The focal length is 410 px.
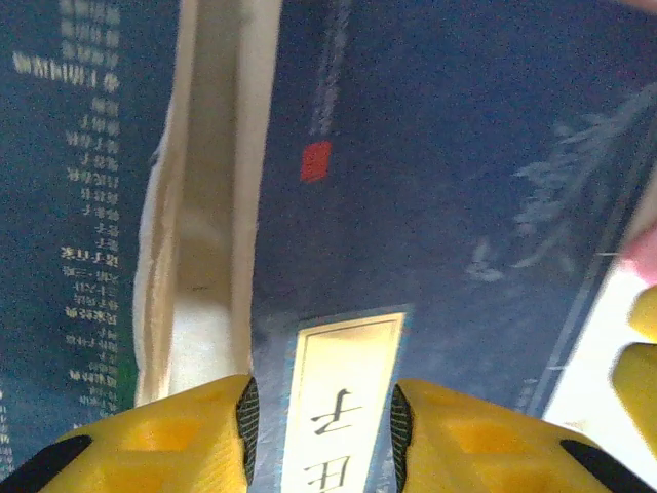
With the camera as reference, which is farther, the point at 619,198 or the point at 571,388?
the point at 571,388

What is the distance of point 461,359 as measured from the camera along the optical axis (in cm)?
13.0

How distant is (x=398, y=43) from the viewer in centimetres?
8.4

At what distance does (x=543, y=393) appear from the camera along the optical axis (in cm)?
15.7

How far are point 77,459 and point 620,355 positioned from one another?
5.13 inches

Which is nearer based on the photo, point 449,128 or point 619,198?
point 449,128

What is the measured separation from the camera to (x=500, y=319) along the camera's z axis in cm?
12.8

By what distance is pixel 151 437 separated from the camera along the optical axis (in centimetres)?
7.2

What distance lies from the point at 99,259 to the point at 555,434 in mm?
91

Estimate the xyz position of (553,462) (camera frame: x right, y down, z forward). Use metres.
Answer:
(0.034, 0.031, 0.059)

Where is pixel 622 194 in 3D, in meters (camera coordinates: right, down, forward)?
(0.092, -0.017, 0.122)

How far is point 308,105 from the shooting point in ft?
0.279

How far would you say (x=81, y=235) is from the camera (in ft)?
0.266

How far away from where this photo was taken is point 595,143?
109mm

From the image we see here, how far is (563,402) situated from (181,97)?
0.666 ft

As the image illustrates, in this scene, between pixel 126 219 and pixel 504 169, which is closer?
pixel 126 219

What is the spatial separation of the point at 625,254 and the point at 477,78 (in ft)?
0.355
